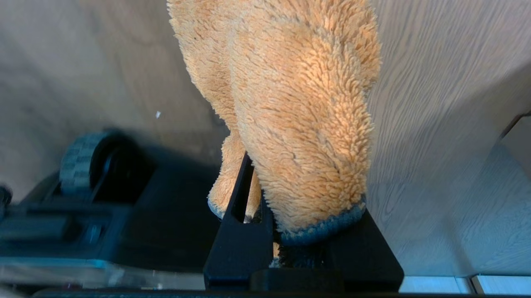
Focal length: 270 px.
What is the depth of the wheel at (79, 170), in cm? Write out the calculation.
Actual size ≈ 12.1 cm
Opposite edges: (61, 193), (110, 131)
Size in the image = √((110 - 61)² + (193 - 131)²) = 79 px
Depth = focal length · actual size / size in the image = 270 · 12.1 / 79 = 41.4 cm
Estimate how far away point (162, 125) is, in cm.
47.6
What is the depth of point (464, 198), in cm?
60.1
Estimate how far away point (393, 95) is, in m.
0.40
